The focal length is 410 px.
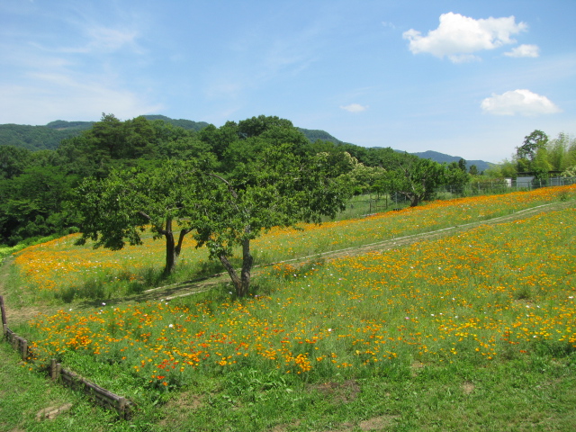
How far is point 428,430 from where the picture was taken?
5.75m

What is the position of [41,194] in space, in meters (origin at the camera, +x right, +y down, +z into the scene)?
(-37.43, -3.22, 62.72)

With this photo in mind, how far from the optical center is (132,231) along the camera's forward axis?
1528cm

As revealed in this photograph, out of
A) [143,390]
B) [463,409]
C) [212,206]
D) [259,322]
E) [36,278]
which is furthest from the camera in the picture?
[36,278]

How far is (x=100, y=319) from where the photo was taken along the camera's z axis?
37.5 ft

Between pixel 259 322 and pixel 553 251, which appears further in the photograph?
pixel 553 251

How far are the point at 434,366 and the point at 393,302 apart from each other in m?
3.59

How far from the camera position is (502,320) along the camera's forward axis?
9.32 meters

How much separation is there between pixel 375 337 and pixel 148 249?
23.3 meters

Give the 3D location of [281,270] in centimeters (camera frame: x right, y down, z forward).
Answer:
(-26, 213, 1612)

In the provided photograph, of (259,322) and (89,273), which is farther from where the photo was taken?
(89,273)

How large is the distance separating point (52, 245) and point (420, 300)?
39657 mm

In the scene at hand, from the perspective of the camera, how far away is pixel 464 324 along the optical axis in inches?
353

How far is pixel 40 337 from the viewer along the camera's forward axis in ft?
35.7

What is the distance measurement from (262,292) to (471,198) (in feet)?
92.7

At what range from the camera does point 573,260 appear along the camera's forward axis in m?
12.8

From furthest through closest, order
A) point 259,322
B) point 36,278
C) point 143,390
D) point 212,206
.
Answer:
1. point 36,278
2. point 212,206
3. point 259,322
4. point 143,390

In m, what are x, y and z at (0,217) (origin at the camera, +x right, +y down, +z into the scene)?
(-45.45, 0.21, 65.19)

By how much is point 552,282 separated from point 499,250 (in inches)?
147

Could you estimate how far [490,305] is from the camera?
10453 millimetres

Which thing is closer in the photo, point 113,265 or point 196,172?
point 196,172

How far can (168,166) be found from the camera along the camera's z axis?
17.1 meters

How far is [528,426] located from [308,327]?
509 cm
